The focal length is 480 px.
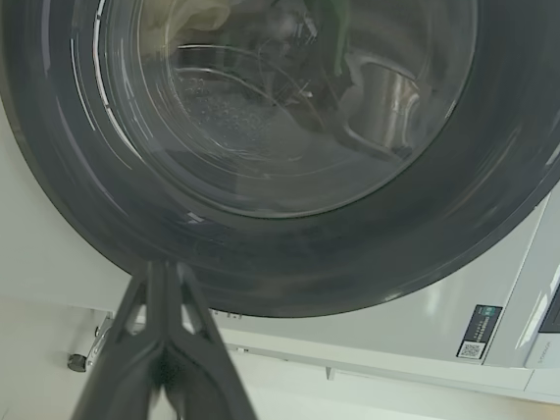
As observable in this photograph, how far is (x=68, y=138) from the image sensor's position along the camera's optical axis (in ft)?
1.322

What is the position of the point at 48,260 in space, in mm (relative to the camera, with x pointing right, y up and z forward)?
(-249, -57, 482)

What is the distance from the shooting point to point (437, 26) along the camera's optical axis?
16.51 inches

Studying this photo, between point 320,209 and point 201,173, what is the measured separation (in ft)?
0.391

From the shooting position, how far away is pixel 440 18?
0.416 meters

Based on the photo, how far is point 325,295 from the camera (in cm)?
46.3

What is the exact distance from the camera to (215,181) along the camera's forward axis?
47.3 cm

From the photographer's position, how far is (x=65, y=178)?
0.410 m

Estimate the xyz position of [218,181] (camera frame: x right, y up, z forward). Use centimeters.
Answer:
(-6.1, 2.8, 47.3)

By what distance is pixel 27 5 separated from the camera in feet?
1.143

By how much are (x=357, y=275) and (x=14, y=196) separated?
1.133ft

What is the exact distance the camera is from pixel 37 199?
0.450 metres

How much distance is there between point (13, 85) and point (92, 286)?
0.234m

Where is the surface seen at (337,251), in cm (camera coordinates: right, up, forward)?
(5.0, -3.9, 46.6)

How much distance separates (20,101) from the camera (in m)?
0.375
